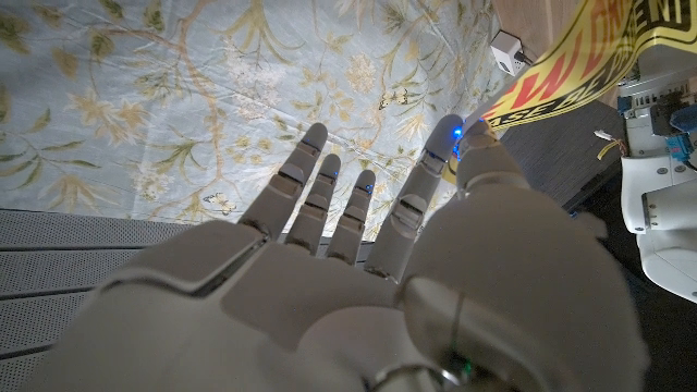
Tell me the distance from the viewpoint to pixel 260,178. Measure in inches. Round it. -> 25 in
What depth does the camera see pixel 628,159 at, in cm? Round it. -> 31 cm
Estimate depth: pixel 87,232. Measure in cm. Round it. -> 107 cm
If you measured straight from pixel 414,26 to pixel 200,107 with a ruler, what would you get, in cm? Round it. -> 48 cm
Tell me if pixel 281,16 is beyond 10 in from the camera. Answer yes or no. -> yes
